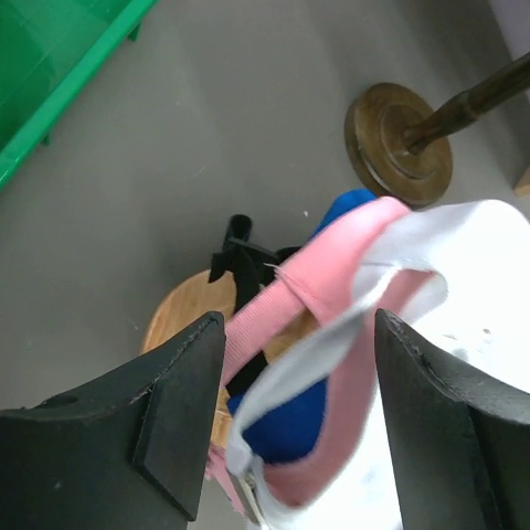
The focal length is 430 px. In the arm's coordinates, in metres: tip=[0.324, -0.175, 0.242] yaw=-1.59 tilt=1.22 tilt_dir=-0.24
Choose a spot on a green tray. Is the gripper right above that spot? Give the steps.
Green tray: pixel (22, 55)
Spot straight below the gripper: (283, 325)
Gap right in the picture ≈ -0.126 m
Gap up in the picture ≈ 0.225 m
Picture right, in the arm's axes = (cos(yaw), sin(yaw)) = (cos(-1.59), sin(-1.59)) = (-0.019, -1.000)
Picture up, in the arm's axes = (-sin(yaw), cos(yaw)) = (1.000, -0.019)
Move = gap right × picture right + gap up × picture up = -0.126 × (-0.019, -1.000) + 0.225 × (1.000, -0.019) = (0.227, 0.122) m
Target = tip + move = (0.324, -0.175) + (0.227, 0.122) = (0.551, -0.053) m
Distance to move = √(0.227² + 0.122²) = 0.258 m
Lined up (within 0.02 m)? 0.258 ≥ 0.02, so no
